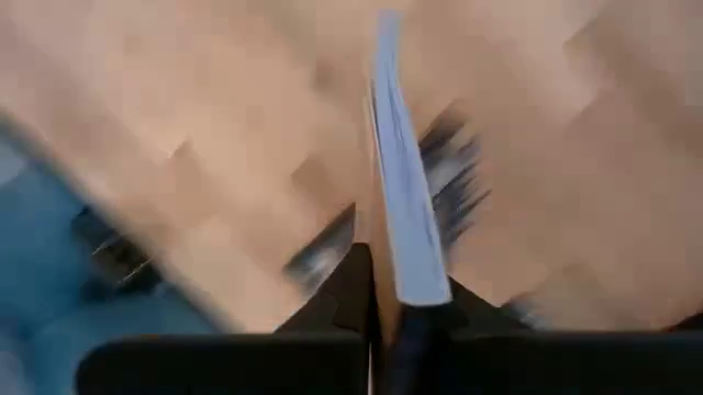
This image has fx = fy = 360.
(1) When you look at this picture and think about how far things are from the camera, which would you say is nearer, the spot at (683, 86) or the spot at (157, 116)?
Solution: The spot at (683, 86)
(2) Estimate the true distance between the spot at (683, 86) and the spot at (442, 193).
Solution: 20.4 cm
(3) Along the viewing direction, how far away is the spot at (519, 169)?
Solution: 32.1 cm
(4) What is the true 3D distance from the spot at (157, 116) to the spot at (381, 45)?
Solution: 24.2 cm
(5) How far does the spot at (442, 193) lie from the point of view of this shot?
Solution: 33.9 cm
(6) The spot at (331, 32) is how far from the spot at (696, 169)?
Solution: 33.2 cm
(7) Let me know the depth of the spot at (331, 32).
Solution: 31.3 cm
